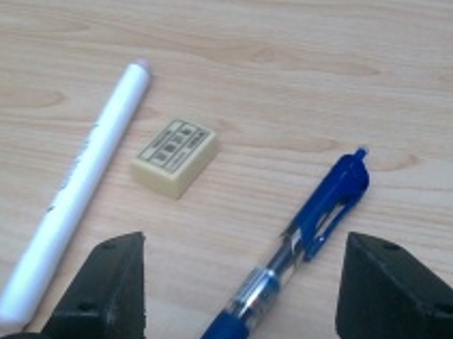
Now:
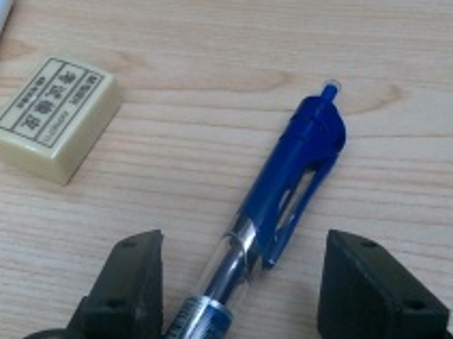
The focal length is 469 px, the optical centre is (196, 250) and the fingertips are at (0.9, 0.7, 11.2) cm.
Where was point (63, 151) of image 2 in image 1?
[180, 176]
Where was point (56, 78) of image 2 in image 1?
[178, 131]
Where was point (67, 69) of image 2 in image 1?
[186, 127]
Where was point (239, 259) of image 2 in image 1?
[288, 251]
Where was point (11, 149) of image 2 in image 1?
[146, 172]
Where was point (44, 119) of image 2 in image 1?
[169, 155]
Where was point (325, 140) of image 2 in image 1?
[354, 184]
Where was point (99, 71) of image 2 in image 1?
[207, 129]
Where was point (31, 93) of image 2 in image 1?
[161, 139]
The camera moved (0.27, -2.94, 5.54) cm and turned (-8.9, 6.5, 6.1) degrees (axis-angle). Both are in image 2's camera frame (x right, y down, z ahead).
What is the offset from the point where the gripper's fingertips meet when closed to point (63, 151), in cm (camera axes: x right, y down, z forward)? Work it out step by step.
In image 1: (180, 176)
Lens distortion: small
Without the rotation = (180, 176) rotated by (8.9, -6.5, -6.1) degrees = (112, 103)
Parallax in x = 112 - 63 = 49 px
Pixels from centre = 112 - 196 = -84 px
Depth = (focal length × move right - pixels from centre × move ahead) / parallax = (469 × 0.27 - (-84) × 5.54) / 49 = (126.63 - (-465.36)) / 49 = 591.99 / 49 = 12.1 cm
Right of the camera = (x - centre x) × depth / focal length = (63 - 196) × 12.1 / 469 = -3.4 cm
Down from the camera = (y - centre y) × depth / focal length = (151 - 250) × 12.1 / 469 = -2.6 cm
Offset = (right, down, depth) - fingertips = (-3.4, -2.6, 12.1) - (0.9, 0.7, 11.2) = (-4.3, -3.3, 0.9) cm
Would the fingertips close on that exact spot? no
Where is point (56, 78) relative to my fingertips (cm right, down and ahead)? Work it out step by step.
In image 1: (178, 131)
Lens distortion: small
Without the rotation = (178, 131) rotated by (8.9, -6.5, -6.1) degrees = (104, 53)
Parallax in x = 104 - 56 = 48 px
Pixels from centre = 104 - 196 = -92 px
Depth = (focal length × move right - pixels from centre × move ahead) / parallax = (469 × 0.27 - (-92) × 5.54) / 48 = (126.63 - (-509.68)) / 48 = 636.31 / 48 = 13.3 cm
Right of the camera = (x - centre x) × depth / focal length = (56 - 196) × 13.3 / 469 = -4.0 cm
Down from the camera = (y - centre y) × depth / focal length = (78 - 250) × 13.3 / 469 = -4.9 cm
Offset = (right, down, depth) - fingertips = (-4.0, -4.9, 13.3) - (0.9, 0.7, 11.2) = (-4.9, -5.6, 2.1) cm
Would the fingertips close on that exact spot? no
